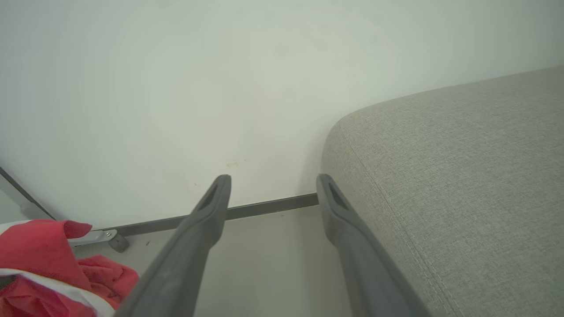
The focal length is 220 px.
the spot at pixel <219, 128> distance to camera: 53 centimeters
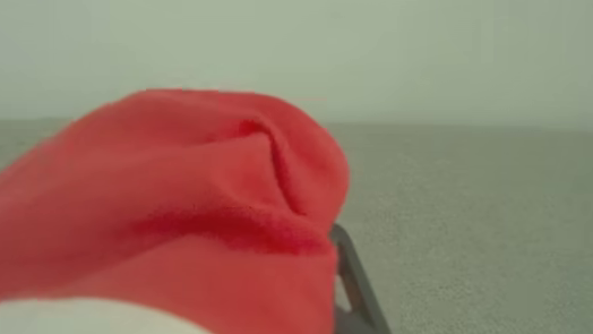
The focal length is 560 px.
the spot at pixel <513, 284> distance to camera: 33 centimeters
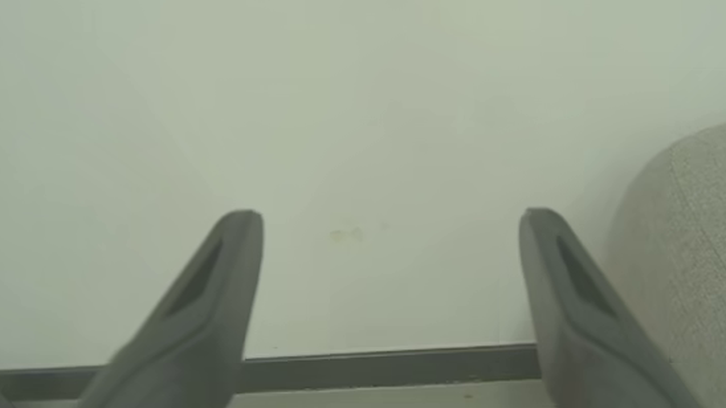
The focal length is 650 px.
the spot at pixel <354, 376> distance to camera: 73 centimeters
